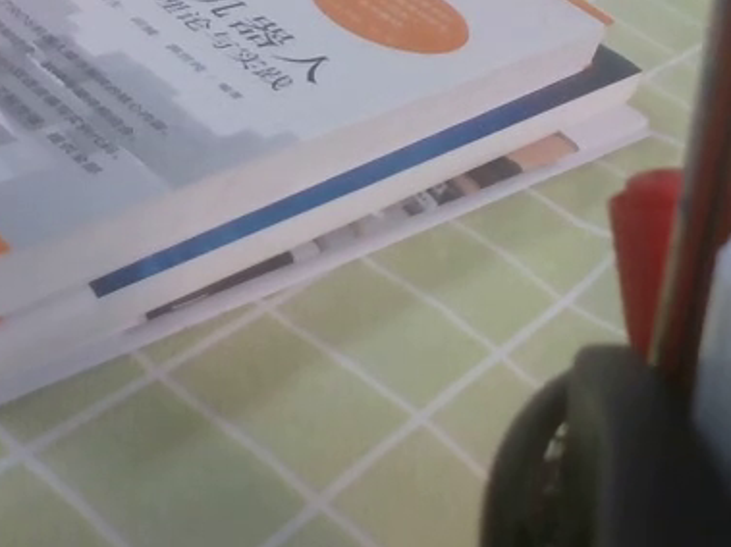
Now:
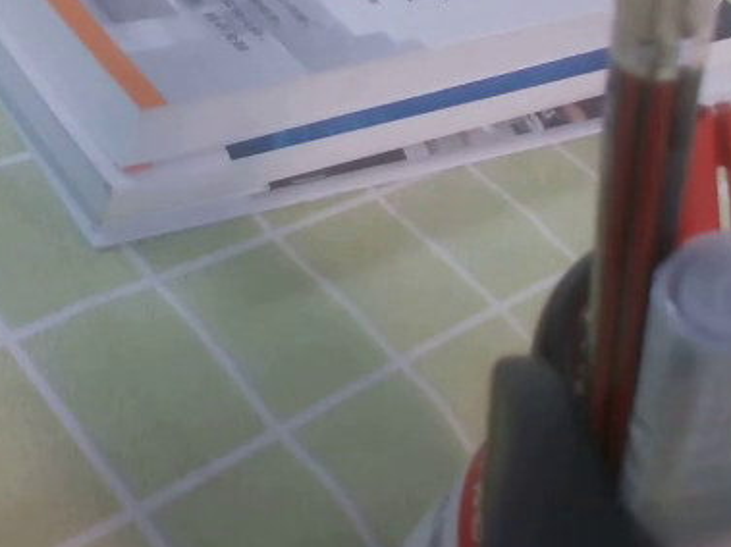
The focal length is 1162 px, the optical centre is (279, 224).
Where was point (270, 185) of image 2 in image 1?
[147, 316]
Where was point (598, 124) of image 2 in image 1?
[495, 190]
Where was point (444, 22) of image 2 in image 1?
[315, 108]
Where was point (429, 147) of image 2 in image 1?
[318, 244]
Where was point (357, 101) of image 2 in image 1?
[232, 208]
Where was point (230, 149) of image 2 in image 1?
[94, 285]
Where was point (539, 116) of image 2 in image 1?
[430, 193]
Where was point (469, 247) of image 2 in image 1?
[377, 352]
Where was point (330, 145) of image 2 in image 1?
[209, 261]
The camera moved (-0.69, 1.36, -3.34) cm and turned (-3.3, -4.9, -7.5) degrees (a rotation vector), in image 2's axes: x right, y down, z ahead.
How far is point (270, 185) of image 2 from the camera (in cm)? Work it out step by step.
Match in image 1: (147, 316)
Lens distortion: small
Corrected for the turn = (147, 316) rotated by (3.3, 4.9, 7.5) degrees = (240, 237)
Disparity in y = 237 - 185 = 52 px
Pixels from centre = 237 - 224 = 13 px
Depth = (focal length * move down - pixels from centre * move ahead) / disparity = (1162 * 1.36 - 13 * (-3.34)) / 52 = (1580.32 - (-43.42)) / 52 = 1623.74 / 52 = 31.2 cm
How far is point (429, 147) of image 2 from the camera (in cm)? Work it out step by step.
Match in image 1: (318, 244)
Lens distortion: small
Corrected for the turn = (318, 244) rotated by (3.3, 4.9, 7.5) degrees = (419, 189)
Disparity in y = 189 - 147 = 42 px
Pixels from centre = 189 - 224 = -35 px
Depth = (focal length * move down - pixels from centre * move ahead) / disparity = (1162 * 1.36 - (-35) * (-3.34)) / 42 = (1580.32 - 116.9) / 42 = 1463.42 / 42 = 34.8 cm
